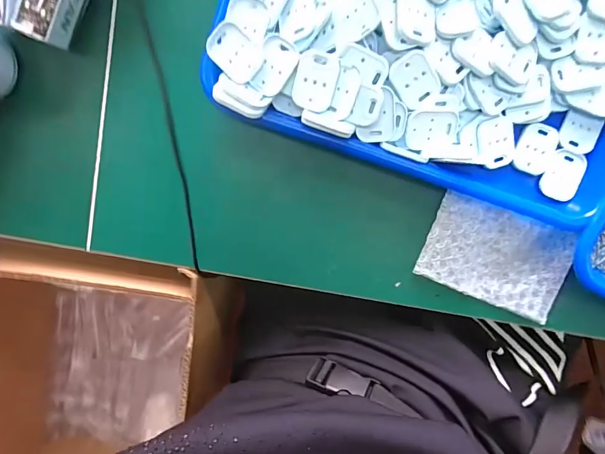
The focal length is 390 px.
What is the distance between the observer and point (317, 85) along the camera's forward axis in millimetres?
280

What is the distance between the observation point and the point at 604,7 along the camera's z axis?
0.280 meters

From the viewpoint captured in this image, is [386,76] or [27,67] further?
[27,67]

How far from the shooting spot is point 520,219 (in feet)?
1.071

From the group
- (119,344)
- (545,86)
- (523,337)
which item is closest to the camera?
(545,86)

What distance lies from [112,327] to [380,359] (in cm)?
54.1

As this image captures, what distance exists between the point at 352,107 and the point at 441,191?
107mm

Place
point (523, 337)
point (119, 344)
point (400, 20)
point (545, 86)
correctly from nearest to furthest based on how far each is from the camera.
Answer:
point (400, 20), point (545, 86), point (523, 337), point (119, 344)

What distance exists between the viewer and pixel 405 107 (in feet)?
0.938

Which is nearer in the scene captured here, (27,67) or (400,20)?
(400,20)

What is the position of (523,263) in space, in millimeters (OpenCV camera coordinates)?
(192, 32, 336)

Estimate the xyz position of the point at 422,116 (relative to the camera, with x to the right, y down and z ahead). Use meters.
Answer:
(0.089, -0.082, 0.287)

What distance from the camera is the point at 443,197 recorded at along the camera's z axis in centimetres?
32.5

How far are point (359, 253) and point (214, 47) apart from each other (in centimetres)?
20.3

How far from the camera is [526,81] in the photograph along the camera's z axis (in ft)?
0.969

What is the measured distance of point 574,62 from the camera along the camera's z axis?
0.295 metres

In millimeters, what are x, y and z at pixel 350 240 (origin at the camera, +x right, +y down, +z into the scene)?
(43, 12, 346)

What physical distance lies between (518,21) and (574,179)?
13.5 centimetres

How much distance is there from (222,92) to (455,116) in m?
0.172

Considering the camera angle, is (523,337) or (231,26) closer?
(231,26)

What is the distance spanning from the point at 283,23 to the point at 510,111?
18.9 cm

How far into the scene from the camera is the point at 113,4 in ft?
1.006

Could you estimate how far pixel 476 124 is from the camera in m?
0.308
